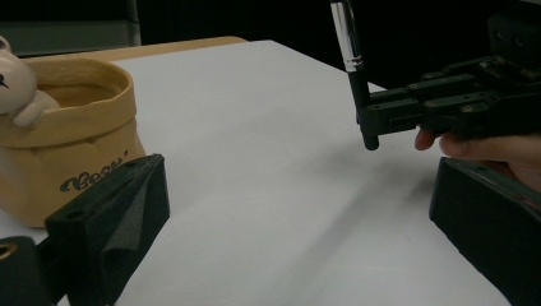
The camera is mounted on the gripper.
Query: Which is the more distant of the point at 267,151 and the point at 507,47?
Result: the point at 267,151
Query: Is the point at 505,202 farther from the camera than the point at 156,147?
Result: no
Query: Where along the depth axis is the point at 93,262, counting from the camera? A rough figure will do. Spell it out.
Result: fifty-eight millimetres
